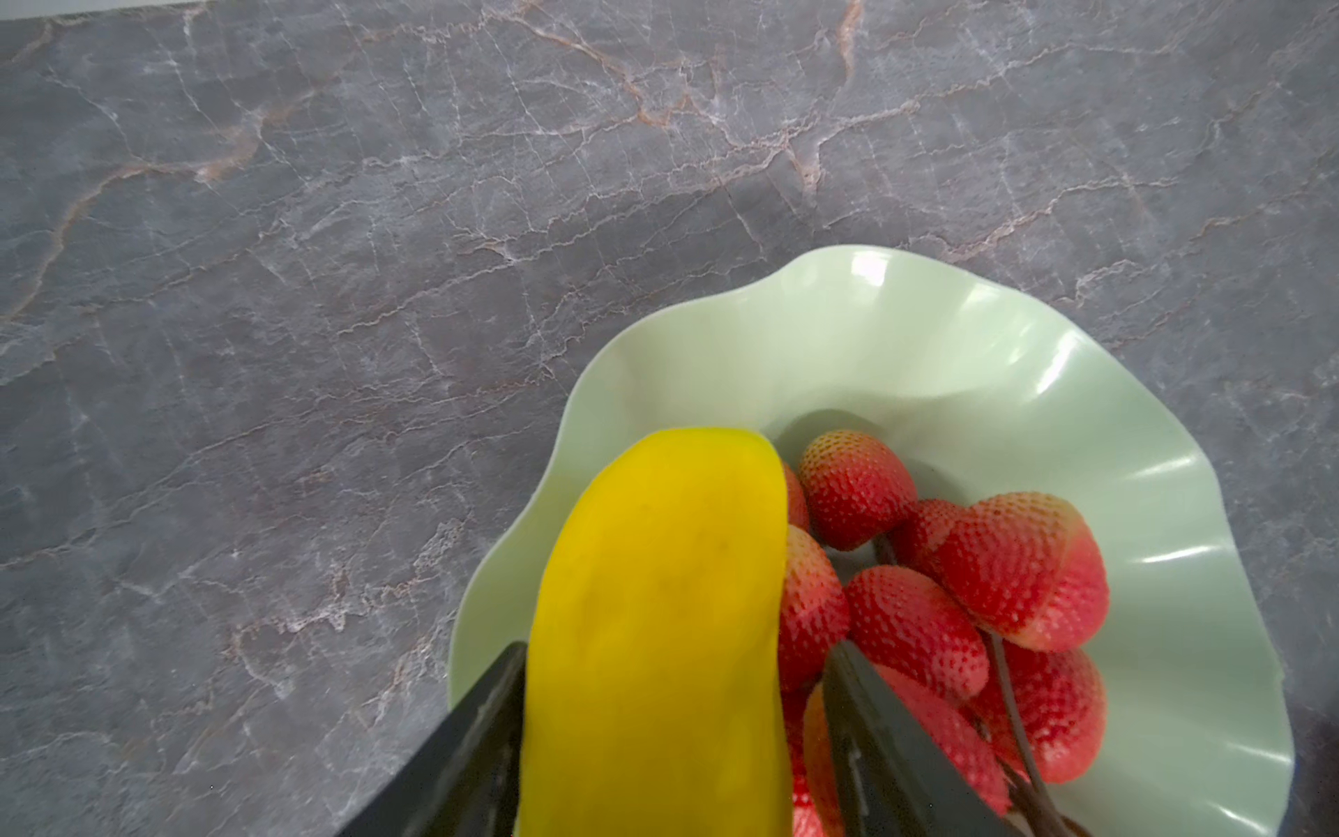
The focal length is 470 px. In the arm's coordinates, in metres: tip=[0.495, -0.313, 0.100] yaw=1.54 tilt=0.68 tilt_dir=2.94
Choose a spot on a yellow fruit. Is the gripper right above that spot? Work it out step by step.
Yellow fruit: at (651, 616)
Where the gripper would land: (674, 672)
Error right in the picture ≈ -0.005 m
Error up in the picture ≈ 0.013 m
Picture right, in the arm's axes = (cos(yaw), sin(yaw)) = (cos(1.54), sin(1.54)) = (0.031, 1.000)
Picture up, in the arm's axes = (-sin(yaw), cos(yaw)) = (-1.000, 0.031)
Move = error right × picture right + error up × picture up = -0.005 × (0.031, 1.000) + 0.013 × (-1.000, 0.031) = (-0.013, -0.005) m
Target = tip + move = (0.495, -0.313) + (-0.013, -0.005) = (0.482, -0.318) m
Distance to move = √((-0.013)² + (-0.005)²) = 0.014 m
Lined up (within 0.02 m)? 0.014 < 0.02, so yes
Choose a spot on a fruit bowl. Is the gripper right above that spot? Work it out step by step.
Fruit bowl: at (941, 349)
Where the gripper would land: (674, 672)
Error right in the picture ≈ 0.095 m
Error up in the picture ≈ 0.078 m
Picture right, in the arm's axes = (cos(yaw), sin(yaw)) = (cos(1.54), sin(1.54)) = (0.031, 1.000)
Picture up, in the arm's axes = (-sin(yaw), cos(yaw)) = (-1.000, 0.031)
Move = error right × picture right + error up × picture up = 0.095 × (0.031, 1.000) + 0.078 × (-1.000, 0.031) = (-0.075, 0.097) m
Target = tip + move = (0.495, -0.313) + (-0.075, 0.097) = (0.420, -0.216) m
Distance to move = √((-0.075)² + 0.097²) = 0.123 m
Lined up (within 0.02 m)? 0.123 ≥ 0.02, so no
